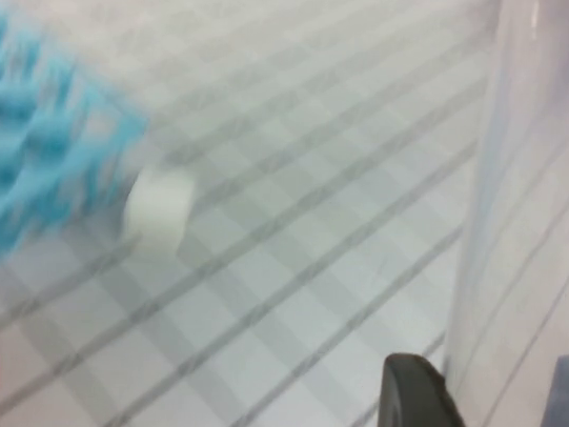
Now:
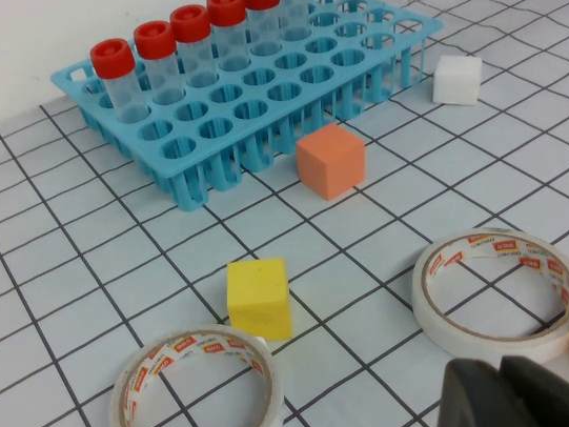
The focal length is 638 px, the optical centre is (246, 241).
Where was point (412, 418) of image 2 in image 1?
out of view
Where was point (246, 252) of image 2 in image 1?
out of view
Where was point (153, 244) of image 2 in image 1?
out of view
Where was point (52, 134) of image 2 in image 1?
out of view
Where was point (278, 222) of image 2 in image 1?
out of view
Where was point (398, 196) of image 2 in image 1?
out of view
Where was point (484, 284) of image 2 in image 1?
out of view
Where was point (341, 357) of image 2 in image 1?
out of view
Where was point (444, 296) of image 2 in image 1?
out of view
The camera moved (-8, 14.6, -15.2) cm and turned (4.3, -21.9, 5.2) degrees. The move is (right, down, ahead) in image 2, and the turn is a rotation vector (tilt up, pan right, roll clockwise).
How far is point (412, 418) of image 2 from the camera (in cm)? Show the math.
Same point in image 1: out of view, so can't triangulate
Depth ≈ 32.9 cm
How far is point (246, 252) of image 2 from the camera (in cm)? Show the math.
Same point in image 1: out of view, so can't triangulate
Depth ≈ 43.5 cm
